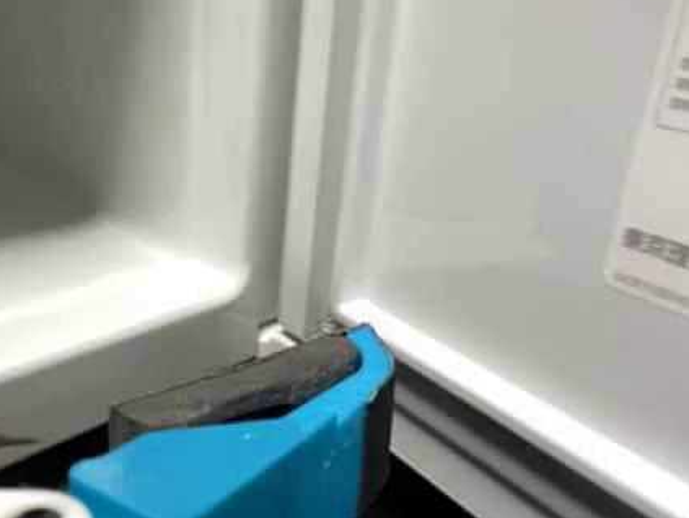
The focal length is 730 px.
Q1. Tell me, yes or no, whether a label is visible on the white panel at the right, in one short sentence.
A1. Yes, part of a label is visible on the panel at the right.

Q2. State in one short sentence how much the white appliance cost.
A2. I can't tell from the photo how much it cost.

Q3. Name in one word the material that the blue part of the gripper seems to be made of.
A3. Plastic

Q4. is the spot at (85, 83) closer than 140 millimetres to the camera
A4. no

Q5. Estimate how far from the lens the surface at (261, 8) is. [millimetres] Number only.
A5. 243

